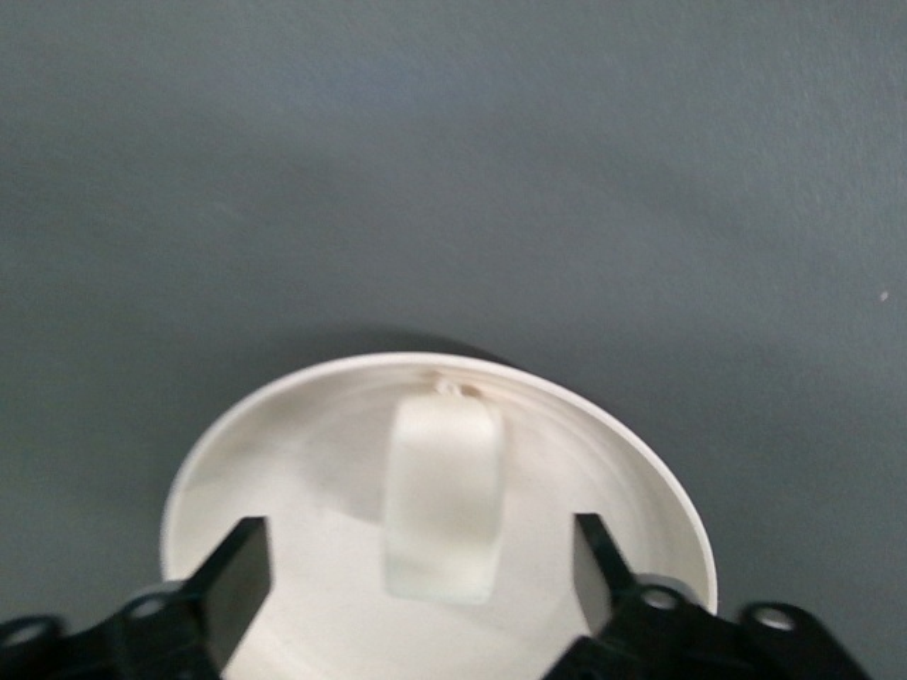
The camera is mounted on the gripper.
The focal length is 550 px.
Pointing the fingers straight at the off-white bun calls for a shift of 0.6 cm right and 1.1 cm up.
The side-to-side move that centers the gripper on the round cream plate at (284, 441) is 5.4 cm left.
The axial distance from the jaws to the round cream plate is 4.1 cm.
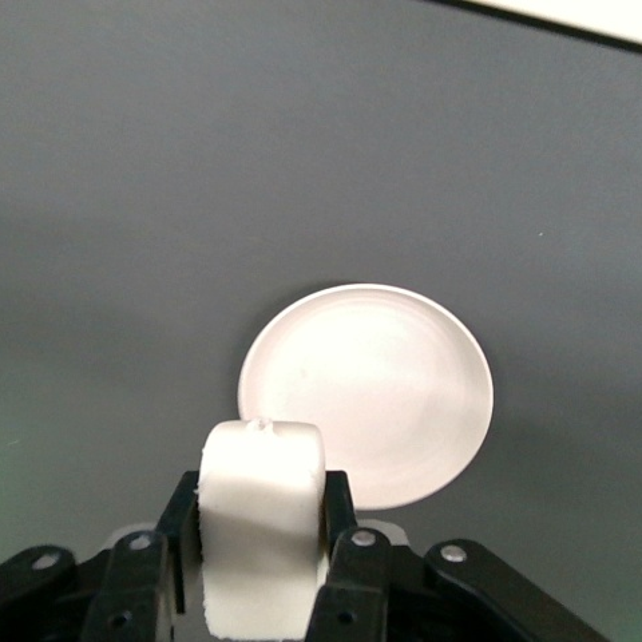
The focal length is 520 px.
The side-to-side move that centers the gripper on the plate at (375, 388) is 7.2 cm right.
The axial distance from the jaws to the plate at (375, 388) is 25.7 cm.
